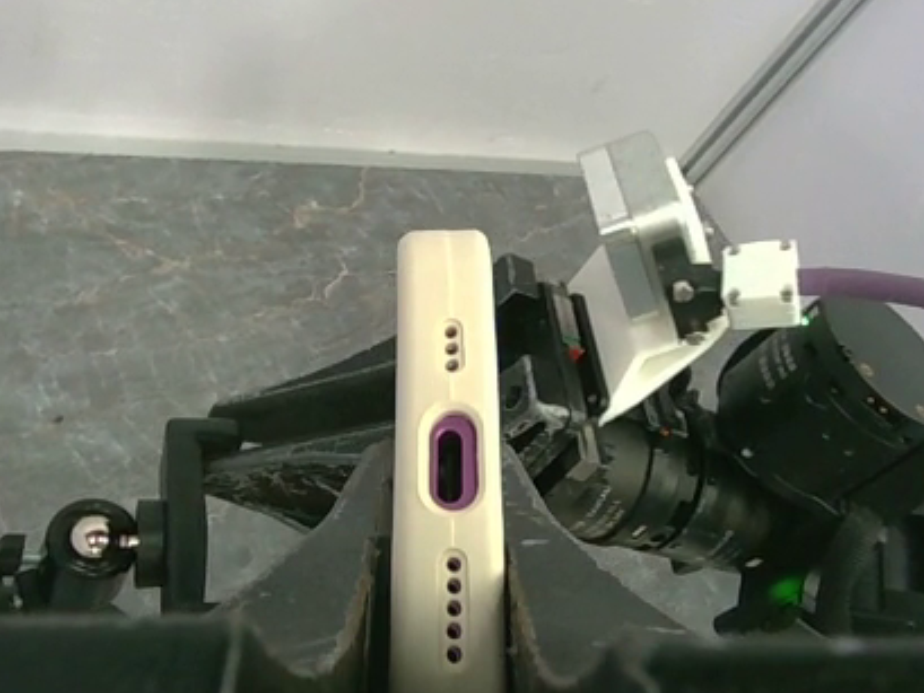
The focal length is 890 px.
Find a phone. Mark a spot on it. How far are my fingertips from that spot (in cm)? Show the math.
Where the fingertips would meet: pixel (445, 464), depth ≈ 14.9 cm
Phone: pixel (446, 633), depth ≈ 8.9 cm
Forward = object depth − fingertip depth = 8.9 − 14.9 = -6.0 cm
Right of the fingertips ≈ 0.1 cm
Down from the fingertips ≈ 0.9 cm
Total distance = √(forward² + right² + down²) = √((-6.0)² + 0.1² + 0.9²) = 6.1 cm
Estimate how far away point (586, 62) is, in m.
0.790
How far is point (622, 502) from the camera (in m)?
0.286
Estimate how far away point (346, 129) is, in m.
0.728
